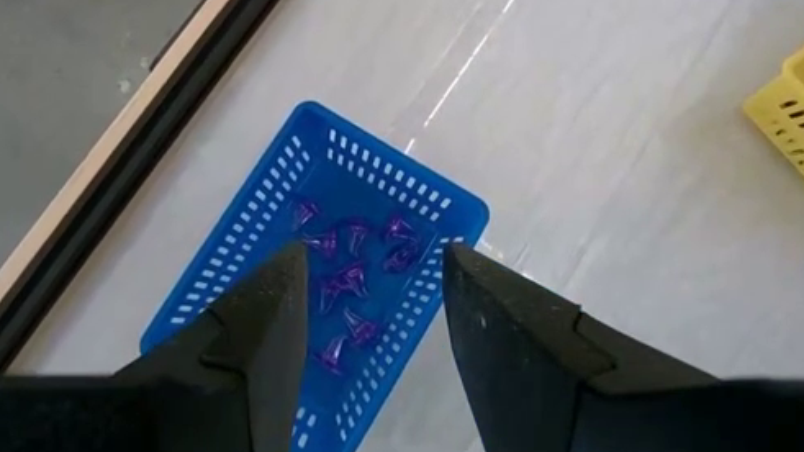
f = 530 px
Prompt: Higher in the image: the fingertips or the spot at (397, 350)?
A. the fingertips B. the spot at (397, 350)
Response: A.

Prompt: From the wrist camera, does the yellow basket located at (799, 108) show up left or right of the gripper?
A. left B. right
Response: B.

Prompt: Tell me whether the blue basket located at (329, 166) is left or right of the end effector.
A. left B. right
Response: A.

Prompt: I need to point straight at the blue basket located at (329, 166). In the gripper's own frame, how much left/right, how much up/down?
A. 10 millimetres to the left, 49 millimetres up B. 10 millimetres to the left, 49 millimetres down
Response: B.

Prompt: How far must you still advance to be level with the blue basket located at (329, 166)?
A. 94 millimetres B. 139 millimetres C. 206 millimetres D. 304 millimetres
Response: C.

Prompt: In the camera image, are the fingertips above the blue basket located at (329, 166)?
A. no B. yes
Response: A.

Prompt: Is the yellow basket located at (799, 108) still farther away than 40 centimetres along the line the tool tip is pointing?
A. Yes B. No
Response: B.

